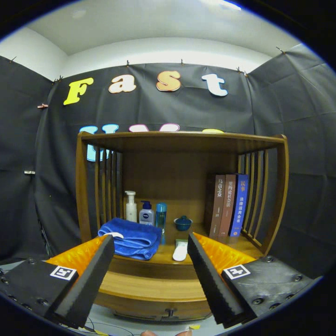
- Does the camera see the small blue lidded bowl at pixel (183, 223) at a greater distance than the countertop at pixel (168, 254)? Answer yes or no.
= yes
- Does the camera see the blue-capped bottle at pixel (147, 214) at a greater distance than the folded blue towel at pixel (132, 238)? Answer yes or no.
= yes
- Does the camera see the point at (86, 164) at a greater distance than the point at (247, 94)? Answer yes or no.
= no
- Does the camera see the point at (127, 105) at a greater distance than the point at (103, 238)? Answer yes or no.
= yes
